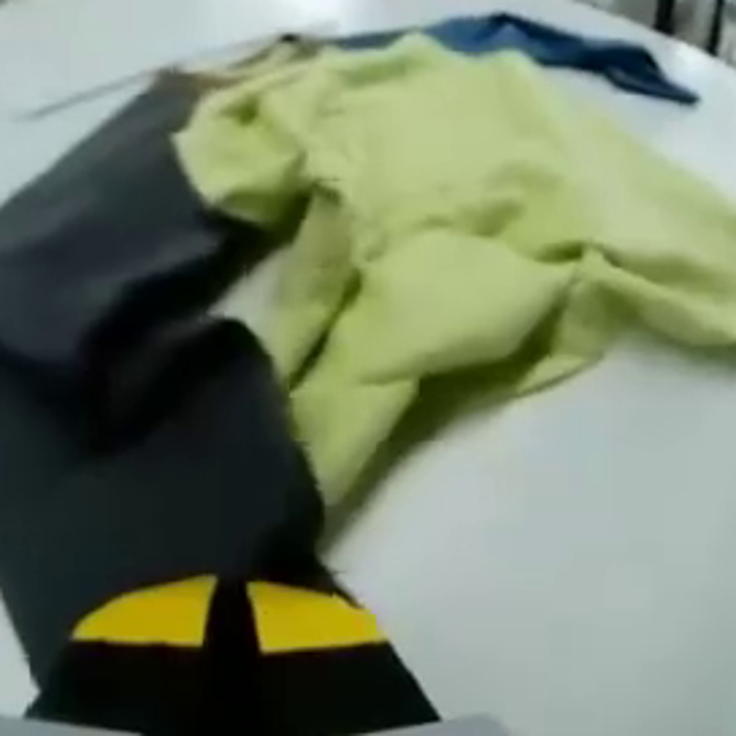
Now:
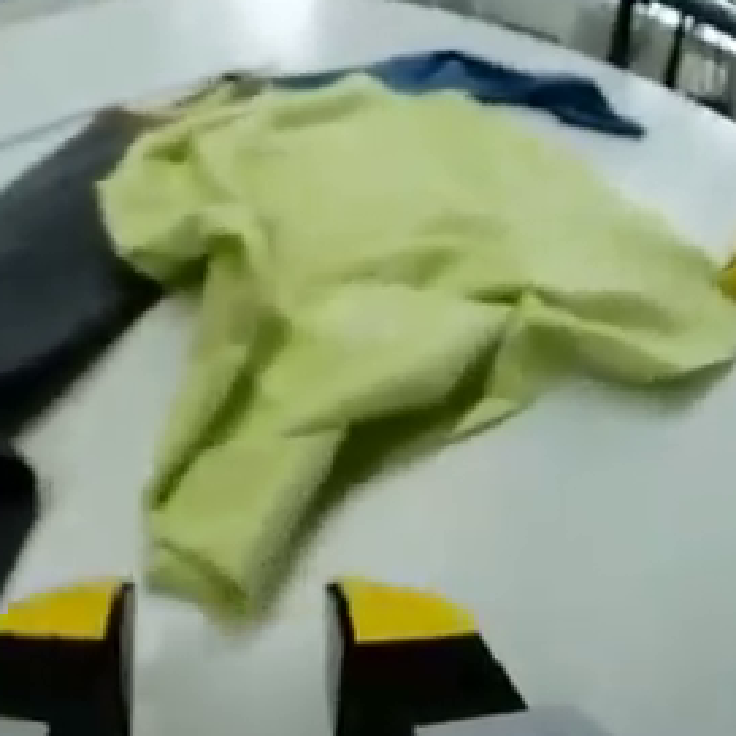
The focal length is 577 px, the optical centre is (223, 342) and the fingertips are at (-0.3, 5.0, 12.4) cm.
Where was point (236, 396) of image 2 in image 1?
[316, 343]
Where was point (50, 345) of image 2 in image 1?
[140, 294]
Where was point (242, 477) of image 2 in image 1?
[319, 422]
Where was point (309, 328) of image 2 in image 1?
[382, 281]
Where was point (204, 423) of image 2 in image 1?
[290, 367]
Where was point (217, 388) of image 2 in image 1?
[300, 334]
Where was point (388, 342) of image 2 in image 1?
[457, 296]
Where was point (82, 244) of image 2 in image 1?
[167, 194]
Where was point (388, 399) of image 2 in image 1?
[458, 352]
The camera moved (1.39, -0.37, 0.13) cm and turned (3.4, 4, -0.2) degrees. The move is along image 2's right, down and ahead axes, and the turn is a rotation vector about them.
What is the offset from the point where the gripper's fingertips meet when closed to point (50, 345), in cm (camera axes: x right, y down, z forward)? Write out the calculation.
Match in image 1: (140, 294)
Lens distortion: too large to triangulate
Depth ≈ 20.2 cm
Right of the camera ≈ -6.3 cm
Down from the camera ≈ 0.1 cm
From the fingertips = (right, down, depth) - fingertips = (-6.3, 0.1, 20.2) - (-0.3, 5.0, 12.4) = (-6.0, -4.9, 7.8) cm
Between the fingers? no
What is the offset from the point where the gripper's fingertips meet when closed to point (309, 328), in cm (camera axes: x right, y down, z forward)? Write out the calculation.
Match in image 1: (382, 281)
Lens distortion: too large to triangulate
Depth ≈ 19.1 cm
Right of the camera = (x - centre x) · depth / focal length = (309 - 223) · 19.1 / 577 = 2.8 cm
Down from the camera = (y - centre y) · depth / focal length = (328 - 342) · 19.1 / 577 = -0.5 cm
From the fingertips = (right, down, depth) - fingertips = (2.8, -0.5, 19.1) - (-0.3, 5.0, 12.4) = (3.1, -5.5, 6.7) cm
Between the fingers? no
